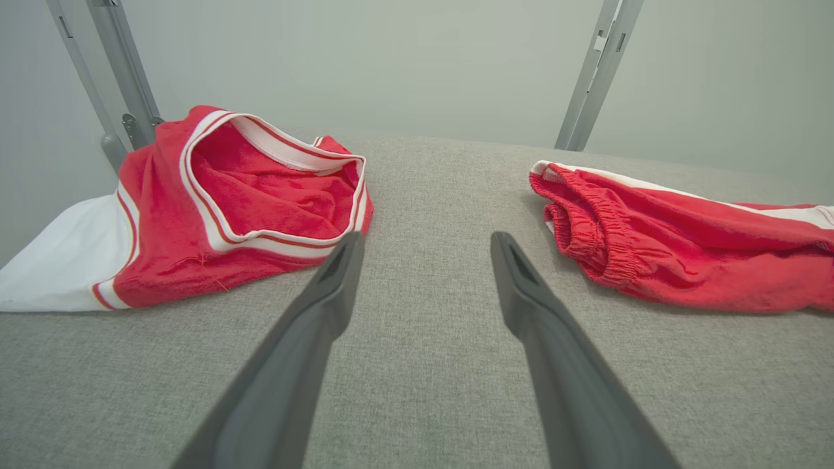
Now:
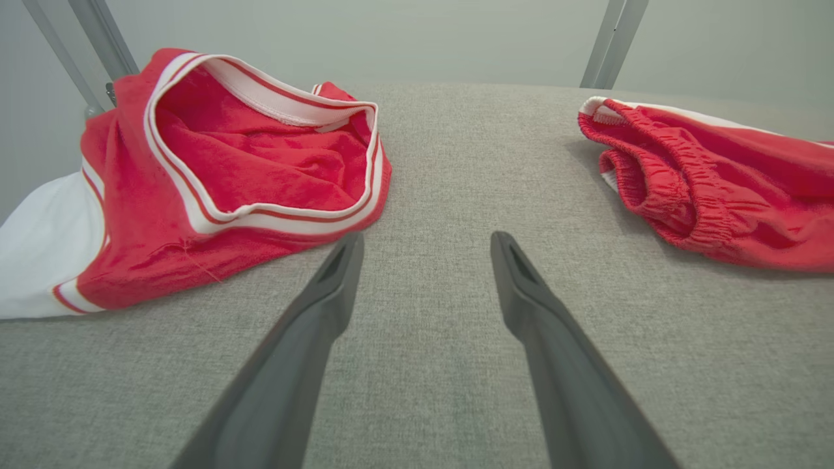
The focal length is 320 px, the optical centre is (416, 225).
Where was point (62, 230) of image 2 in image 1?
[92, 242]
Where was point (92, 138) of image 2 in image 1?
[130, 170]
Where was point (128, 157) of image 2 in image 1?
[160, 187]
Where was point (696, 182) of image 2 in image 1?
[609, 232]
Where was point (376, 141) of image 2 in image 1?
[362, 186]
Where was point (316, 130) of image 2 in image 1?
[315, 174]
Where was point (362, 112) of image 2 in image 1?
[353, 162]
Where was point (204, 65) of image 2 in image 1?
[231, 120]
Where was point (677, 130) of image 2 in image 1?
[605, 190]
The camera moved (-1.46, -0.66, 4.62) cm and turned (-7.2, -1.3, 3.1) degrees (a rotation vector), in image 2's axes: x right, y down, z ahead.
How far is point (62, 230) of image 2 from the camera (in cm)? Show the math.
Match in image 1: (92, 242)
Lens distortion: too large to triangulate
Estimated depth ~ 19.4 cm
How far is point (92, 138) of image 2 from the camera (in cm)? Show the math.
Match in image 1: (130, 170)
Lens distortion: too large to triangulate
Estimated depth ~ 19.0 cm
